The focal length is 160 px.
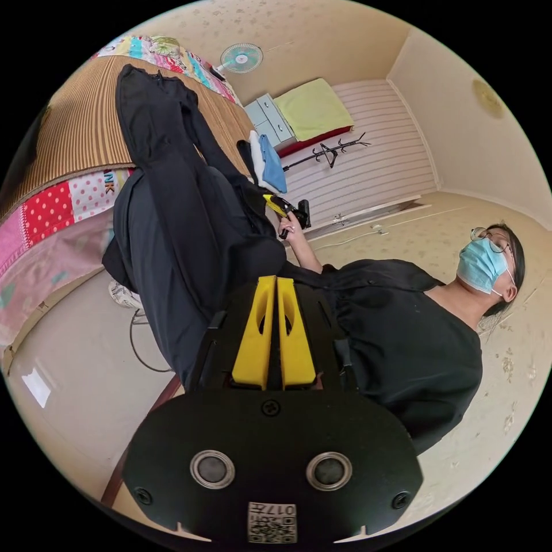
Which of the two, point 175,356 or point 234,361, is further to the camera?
point 175,356

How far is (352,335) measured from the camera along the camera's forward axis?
10.18 inches

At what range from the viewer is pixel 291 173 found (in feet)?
8.08

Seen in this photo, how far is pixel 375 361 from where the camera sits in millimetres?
215

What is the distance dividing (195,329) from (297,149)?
2.95 meters

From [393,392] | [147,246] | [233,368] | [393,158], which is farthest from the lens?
[393,158]

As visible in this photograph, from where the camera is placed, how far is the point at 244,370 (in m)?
0.06

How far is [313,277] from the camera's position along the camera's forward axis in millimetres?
400

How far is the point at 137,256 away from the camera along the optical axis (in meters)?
0.24

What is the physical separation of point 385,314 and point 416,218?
5.912 feet

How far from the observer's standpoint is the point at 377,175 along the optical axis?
2.05 meters

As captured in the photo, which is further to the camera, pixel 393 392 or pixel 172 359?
pixel 172 359

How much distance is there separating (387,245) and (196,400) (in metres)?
1.45

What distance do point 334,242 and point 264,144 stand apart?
119.3 centimetres

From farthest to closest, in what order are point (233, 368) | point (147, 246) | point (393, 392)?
1. point (147, 246)
2. point (393, 392)
3. point (233, 368)

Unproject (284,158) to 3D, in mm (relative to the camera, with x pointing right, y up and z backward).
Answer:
(89, 2078, -2292)

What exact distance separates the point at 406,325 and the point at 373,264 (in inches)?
7.97

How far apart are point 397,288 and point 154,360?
1.19 m

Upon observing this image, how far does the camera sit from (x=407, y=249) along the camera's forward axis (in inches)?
37.00

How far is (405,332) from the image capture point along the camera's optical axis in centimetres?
21.8

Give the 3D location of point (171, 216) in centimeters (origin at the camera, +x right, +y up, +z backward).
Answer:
(-19.4, 11.6, -23.9)

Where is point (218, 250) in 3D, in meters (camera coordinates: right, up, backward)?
(-0.125, 0.063, -0.315)

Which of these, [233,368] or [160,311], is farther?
[160,311]
